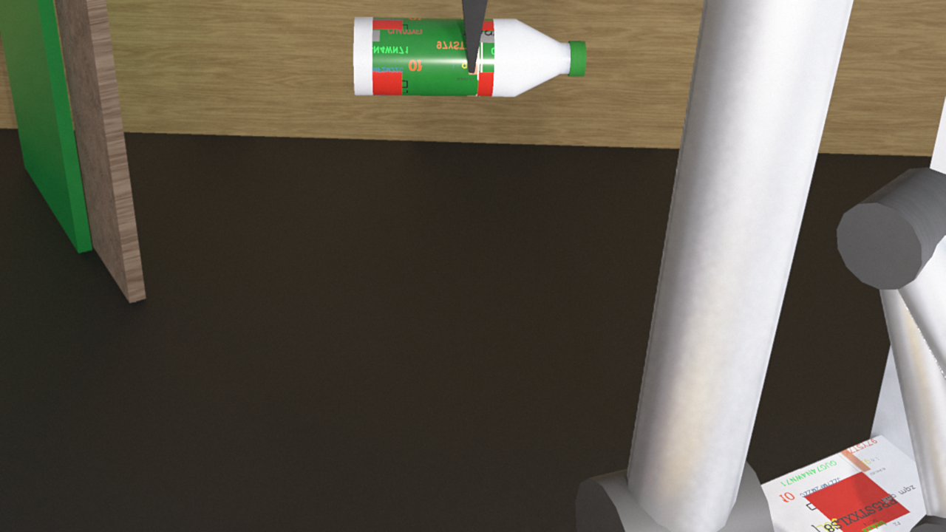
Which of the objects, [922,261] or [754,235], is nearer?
[754,235]

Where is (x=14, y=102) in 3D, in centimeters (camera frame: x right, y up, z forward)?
(-116.7, 41.6, 353.9)

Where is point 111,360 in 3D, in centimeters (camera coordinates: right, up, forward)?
(-76.9, -20.1, 296.3)

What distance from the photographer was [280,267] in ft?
10.76

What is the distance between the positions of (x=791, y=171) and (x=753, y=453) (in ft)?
6.86

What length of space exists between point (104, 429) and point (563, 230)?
124.0 cm

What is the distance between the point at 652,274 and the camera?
3279 mm

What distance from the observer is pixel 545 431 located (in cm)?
278.9

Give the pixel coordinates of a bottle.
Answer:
(444, 58)

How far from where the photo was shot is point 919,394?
3.017 feet

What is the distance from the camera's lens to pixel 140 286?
3.13m

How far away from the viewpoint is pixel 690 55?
12.009ft

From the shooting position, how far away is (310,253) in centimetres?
333.3

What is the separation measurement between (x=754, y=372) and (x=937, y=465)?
194 millimetres

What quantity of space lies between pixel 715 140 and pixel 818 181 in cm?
305.0

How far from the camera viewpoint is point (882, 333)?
3.09 metres

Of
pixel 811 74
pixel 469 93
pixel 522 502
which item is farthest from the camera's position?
pixel 522 502
